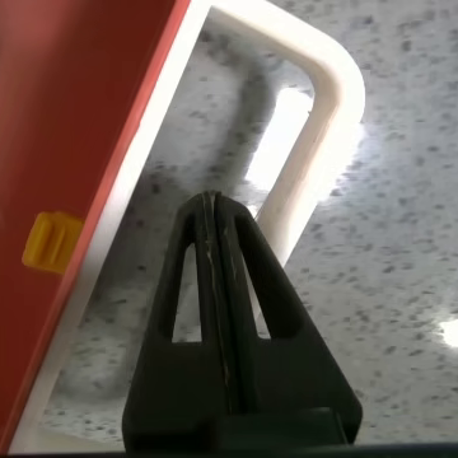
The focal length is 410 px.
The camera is 5.6 in above the work surface.
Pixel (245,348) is 3.2 in above the work surface.
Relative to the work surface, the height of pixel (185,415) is 3.5 in.
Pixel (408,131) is 0.0 in above the work surface.
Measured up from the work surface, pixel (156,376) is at 3.2 in.
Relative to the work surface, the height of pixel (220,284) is 2.5 in.
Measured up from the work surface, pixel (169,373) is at 3.2 in.
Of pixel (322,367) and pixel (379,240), pixel (379,240) is lower.
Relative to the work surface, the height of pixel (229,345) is 3.0 in.
